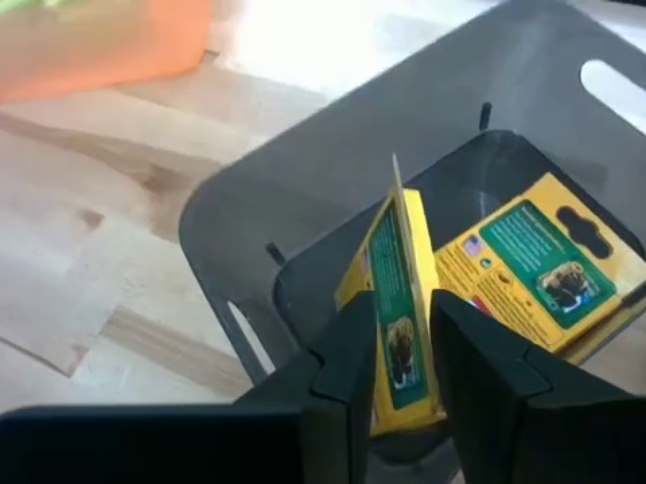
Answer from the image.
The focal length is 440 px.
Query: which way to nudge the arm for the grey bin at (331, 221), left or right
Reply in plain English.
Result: Looks like left.
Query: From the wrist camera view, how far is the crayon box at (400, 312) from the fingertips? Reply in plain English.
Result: It's 1.6 centimetres.
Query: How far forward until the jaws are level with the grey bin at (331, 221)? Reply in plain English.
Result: About 13.6 centimetres along the axis.
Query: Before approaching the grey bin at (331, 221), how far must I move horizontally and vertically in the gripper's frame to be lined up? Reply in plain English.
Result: Shift 3.1 centimetres to the left and 2.2 centimetres down.
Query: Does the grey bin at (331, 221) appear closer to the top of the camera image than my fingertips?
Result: Yes.
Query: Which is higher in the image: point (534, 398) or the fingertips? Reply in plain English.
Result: The fingertips are higher in the image.
